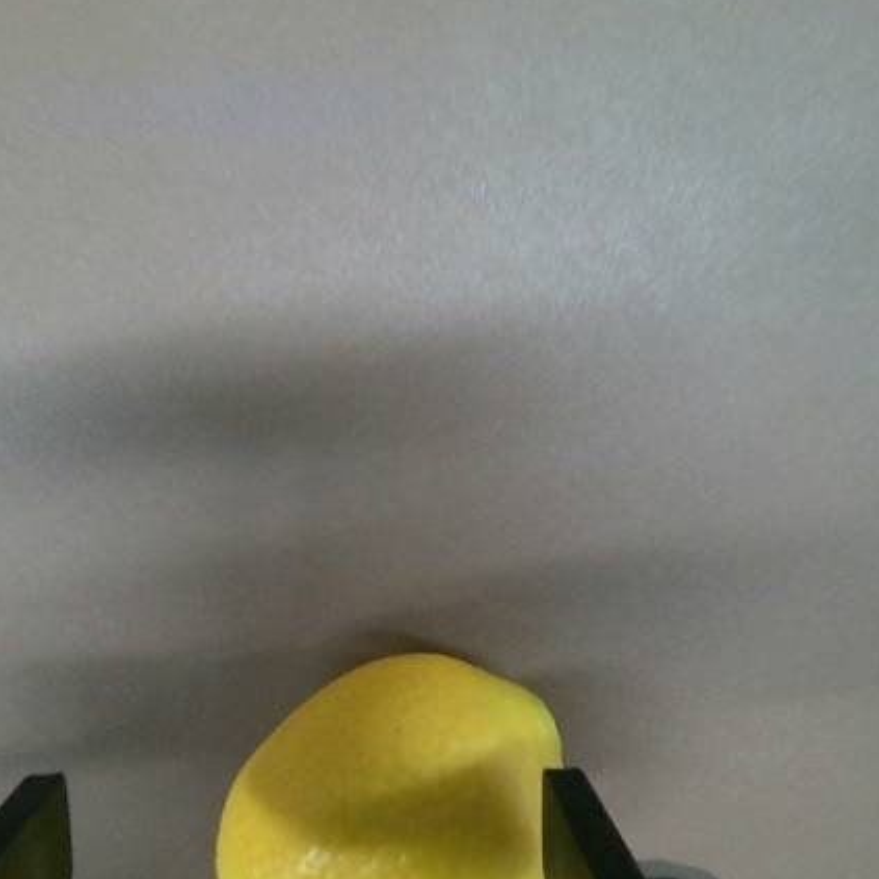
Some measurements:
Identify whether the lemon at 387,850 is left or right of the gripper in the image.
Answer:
right
